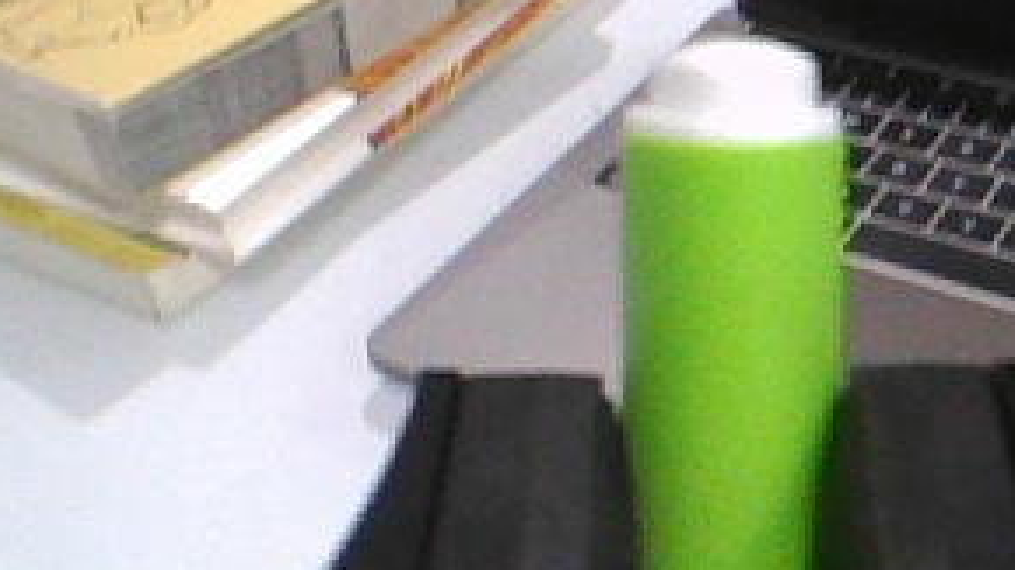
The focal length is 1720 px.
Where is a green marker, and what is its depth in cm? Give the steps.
Location: (736, 173)
Edges: (635, 477), (817, 477)
Apparent span = 817 - 635 = 182 px
Physical span ≈ 1.1 cm
Depth = focal length · physical span / apparent span = 1720 · 1.1 / 182 = 10.4 cm
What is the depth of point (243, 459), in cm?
42.5
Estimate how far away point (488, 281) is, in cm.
46.7
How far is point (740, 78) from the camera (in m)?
0.107
